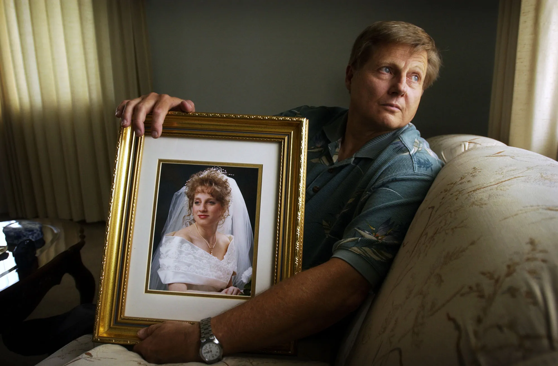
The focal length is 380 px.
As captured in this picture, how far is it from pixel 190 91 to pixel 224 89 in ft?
0.85

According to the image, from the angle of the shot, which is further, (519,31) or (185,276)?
(519,31)

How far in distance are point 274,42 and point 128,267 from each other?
2132mm

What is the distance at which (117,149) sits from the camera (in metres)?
0.82

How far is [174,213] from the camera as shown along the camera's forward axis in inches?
32.0

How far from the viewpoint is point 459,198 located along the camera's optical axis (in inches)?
25.1

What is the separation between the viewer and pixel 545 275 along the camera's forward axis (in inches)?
15.4

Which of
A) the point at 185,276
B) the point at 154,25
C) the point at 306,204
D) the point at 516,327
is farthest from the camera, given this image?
the point at 154,25

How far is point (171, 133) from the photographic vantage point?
85cm

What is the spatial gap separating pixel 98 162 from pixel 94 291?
127 cm

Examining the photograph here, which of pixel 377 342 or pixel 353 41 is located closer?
pixel 377 342

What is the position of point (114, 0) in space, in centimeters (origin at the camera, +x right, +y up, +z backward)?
(-112, 124, -261)

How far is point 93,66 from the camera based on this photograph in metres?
2.66

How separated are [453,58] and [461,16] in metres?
0.24

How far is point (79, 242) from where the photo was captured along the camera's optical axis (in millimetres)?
1701

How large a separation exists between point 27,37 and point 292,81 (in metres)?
1.81

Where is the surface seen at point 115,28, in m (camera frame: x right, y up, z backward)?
(-1.12, 1.06, -2.64)

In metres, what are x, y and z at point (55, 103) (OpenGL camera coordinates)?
(-1.58, 0.57, -2.72)

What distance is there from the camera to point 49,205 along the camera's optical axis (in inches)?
114

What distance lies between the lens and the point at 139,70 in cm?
271

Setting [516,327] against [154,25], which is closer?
[516,327]

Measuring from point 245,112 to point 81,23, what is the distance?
4.07 ft

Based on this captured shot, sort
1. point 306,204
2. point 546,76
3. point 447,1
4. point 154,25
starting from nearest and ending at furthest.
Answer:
1. point 306,204
2. point 546,76
3. point 447,1
4. point 154,25
